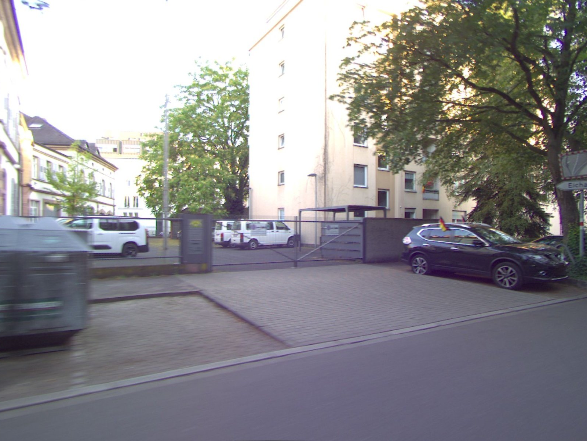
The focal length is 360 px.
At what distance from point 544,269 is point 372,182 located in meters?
17.5

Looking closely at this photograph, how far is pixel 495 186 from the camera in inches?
954

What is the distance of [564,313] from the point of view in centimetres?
695

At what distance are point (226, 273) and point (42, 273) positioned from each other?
6438 millimetres

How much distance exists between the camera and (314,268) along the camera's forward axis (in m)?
12.0

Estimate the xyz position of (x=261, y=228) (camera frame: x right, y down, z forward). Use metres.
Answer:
(-1.09, 0.25, 12.03)

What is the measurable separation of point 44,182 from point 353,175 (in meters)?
27.2

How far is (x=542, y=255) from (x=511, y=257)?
70 cm

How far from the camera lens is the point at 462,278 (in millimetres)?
10852

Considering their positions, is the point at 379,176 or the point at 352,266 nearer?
the point at 352,266

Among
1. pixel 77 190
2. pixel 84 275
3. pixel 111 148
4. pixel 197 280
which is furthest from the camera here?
pixel 111 148

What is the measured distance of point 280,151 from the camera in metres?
28.3

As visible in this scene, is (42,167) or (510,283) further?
(42,167)

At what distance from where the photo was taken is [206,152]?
35.0m

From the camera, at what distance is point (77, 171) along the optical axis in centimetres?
3128

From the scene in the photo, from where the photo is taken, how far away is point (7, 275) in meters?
4.02

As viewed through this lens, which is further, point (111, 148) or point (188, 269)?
point (111, 148)

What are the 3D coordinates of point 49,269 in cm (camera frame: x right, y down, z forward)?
(-297, 57, 422)

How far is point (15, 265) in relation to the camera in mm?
4073

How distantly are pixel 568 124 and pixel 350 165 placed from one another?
44.1ft

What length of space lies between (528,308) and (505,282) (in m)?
2.74

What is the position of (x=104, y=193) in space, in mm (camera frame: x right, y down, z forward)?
(-24642, -3311, 45663)

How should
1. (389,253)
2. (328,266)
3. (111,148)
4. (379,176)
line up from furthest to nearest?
(111,148), (379,176), (389,253), (328,266)
